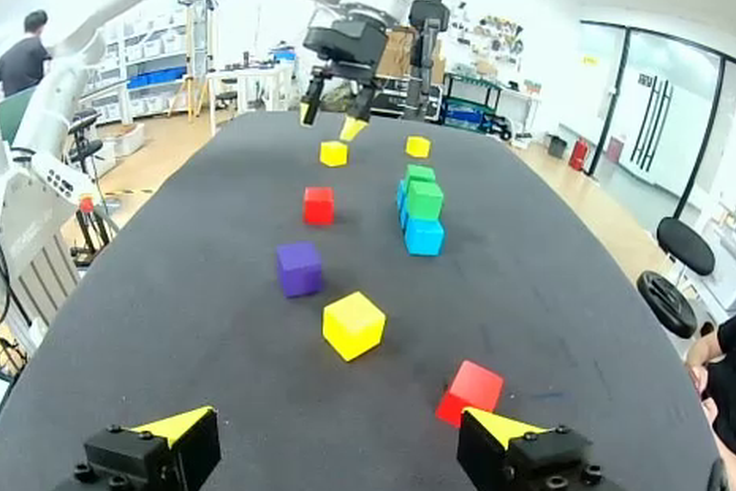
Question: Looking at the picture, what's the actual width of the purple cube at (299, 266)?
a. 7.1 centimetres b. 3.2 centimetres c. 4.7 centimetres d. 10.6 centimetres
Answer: b

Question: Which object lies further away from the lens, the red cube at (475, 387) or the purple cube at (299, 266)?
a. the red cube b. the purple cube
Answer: b

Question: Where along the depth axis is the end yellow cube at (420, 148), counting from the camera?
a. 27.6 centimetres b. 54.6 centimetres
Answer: b

